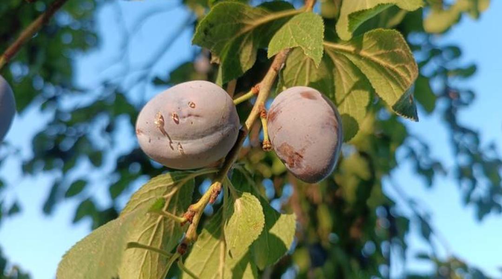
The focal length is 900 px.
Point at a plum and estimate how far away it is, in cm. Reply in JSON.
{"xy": [188, 125], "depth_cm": 35.0}
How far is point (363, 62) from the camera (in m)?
0.413
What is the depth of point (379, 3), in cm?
39.3
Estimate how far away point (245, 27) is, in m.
0.422
